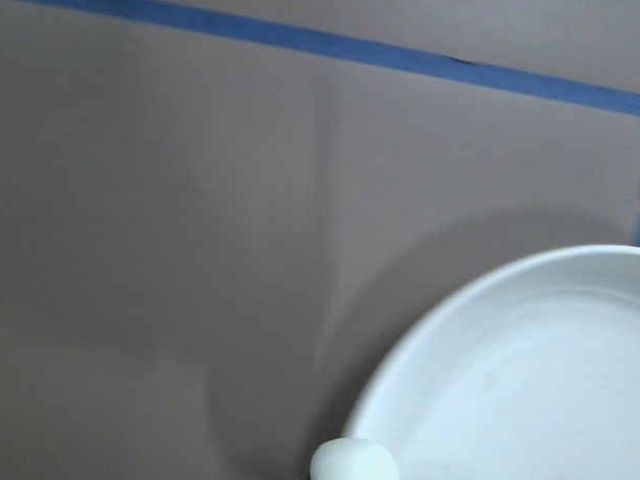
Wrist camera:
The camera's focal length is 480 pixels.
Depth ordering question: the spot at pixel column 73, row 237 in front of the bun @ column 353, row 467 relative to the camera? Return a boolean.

false

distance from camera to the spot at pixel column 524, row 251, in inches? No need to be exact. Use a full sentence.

The z-distance from the camera to the spot at pixel column 524, row 251 is 8 in.

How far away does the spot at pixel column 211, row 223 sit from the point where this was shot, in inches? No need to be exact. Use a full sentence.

The depth of the spot at pixel column 211, row 223 is 8 in.

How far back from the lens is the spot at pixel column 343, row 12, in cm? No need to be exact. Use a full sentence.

The camera is separated from the spot at pixel column 343, row 12 by 20 cm.

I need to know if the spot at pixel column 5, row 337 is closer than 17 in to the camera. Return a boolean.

true

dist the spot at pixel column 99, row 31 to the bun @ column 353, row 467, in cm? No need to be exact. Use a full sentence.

Going straight from the spot at pixel column 99, row 31 to the bun @ column 353, row 467 covers 18 cm.

